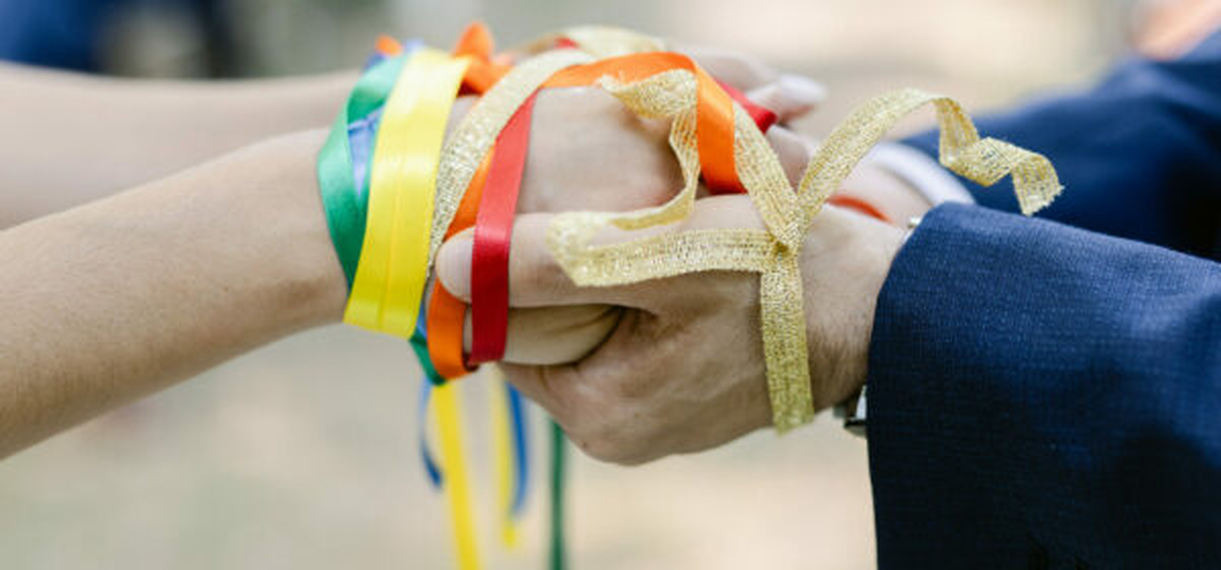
**Before I do anything, I need to know how wide the red ribbon at pixel (497, 239) is. [cm] Format: JSON**
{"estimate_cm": 1.2}

**The yellow ribbon at pixel (403, 196) width? [cm] Format: JSON**
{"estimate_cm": 2.2}

**Confirm or deny: the green ribbon at pixel (340, 163) is wider than 3 centimeters. Format: JSON**
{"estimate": false}

